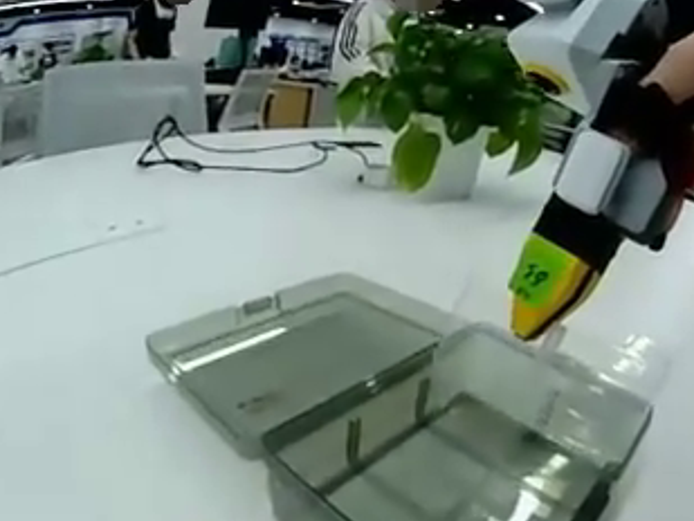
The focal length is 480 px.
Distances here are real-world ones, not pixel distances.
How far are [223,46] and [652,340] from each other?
3918 millimetres

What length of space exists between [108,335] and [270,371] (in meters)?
0.146

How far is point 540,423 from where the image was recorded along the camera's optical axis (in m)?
0.245

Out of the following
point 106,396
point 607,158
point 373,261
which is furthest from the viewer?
point 373,261

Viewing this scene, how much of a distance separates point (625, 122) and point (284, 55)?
493.8 cm

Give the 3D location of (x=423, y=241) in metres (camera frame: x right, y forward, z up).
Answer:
(0.086, 0.532, 0.022)

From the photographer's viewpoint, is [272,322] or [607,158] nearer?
[607,158]

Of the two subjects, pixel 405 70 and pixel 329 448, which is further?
pixel 405 70

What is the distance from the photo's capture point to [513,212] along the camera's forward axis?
2.343 ft

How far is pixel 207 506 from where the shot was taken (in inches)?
7.38

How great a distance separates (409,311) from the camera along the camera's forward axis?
30.7 centimetres

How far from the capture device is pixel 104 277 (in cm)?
38.7

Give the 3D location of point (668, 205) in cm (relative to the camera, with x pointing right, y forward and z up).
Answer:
(13.7, 17.1, 2.9)

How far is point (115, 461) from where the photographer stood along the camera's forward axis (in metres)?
0.204

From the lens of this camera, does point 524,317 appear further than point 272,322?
No

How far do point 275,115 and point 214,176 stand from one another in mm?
3594

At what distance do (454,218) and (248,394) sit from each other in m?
0.474

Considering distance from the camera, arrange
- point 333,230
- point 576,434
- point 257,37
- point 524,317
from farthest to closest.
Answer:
1. point 257,37
2. point 333,230
3. point 576,434
4. point 524,317

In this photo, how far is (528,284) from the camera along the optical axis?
0.627 feet

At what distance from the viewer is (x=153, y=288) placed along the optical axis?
1.230 feet

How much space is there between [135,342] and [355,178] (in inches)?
21.25

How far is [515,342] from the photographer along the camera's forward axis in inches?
10.03

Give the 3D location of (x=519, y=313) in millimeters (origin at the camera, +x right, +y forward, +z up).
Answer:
(75, 196, -23)
